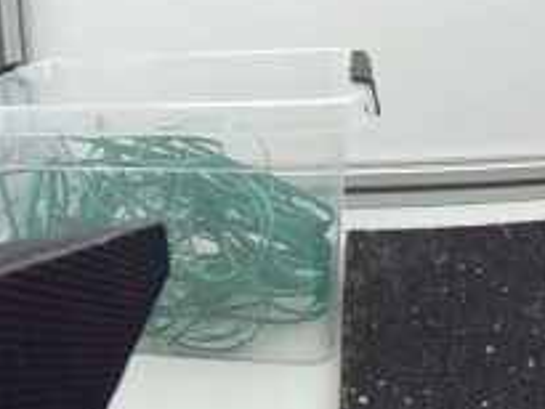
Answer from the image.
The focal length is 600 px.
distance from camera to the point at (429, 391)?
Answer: 32.5 cm
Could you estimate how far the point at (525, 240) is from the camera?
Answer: 47.7 cm
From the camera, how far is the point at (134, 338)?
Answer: 11.1 cm
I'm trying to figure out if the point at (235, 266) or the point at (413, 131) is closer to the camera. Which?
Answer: the point at (235, 266)
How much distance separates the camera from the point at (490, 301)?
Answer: 40.2 cm
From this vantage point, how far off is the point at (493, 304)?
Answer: 40.0 cm
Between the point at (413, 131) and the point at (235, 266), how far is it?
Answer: 33.9 cm
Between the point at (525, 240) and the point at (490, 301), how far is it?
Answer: 10.2 cm
